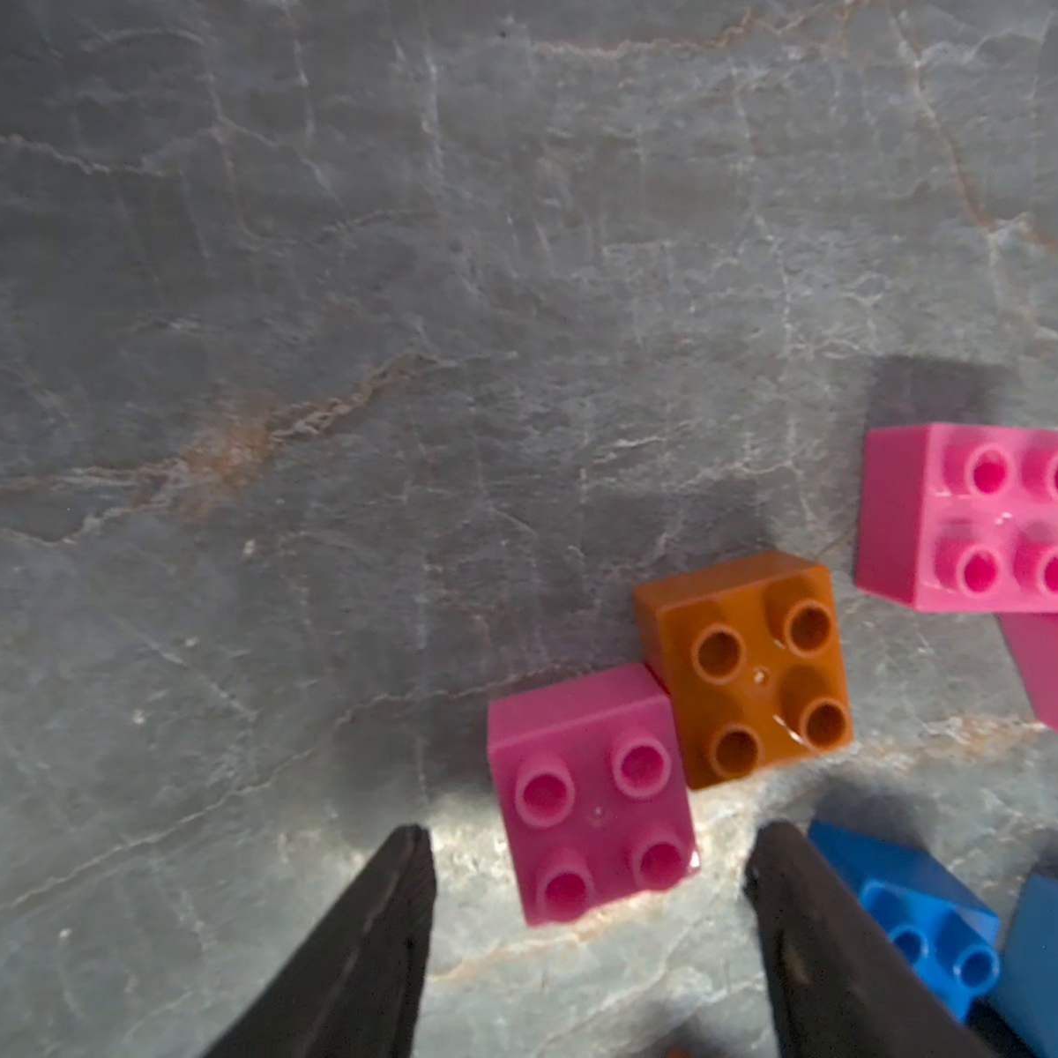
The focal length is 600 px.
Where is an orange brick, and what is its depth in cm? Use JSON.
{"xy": [744, 667], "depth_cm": 10.3}
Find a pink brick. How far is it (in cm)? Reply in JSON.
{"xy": [590, 786], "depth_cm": 9.6}
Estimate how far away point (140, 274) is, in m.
0.100
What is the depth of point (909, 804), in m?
0.134
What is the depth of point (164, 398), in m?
0.103
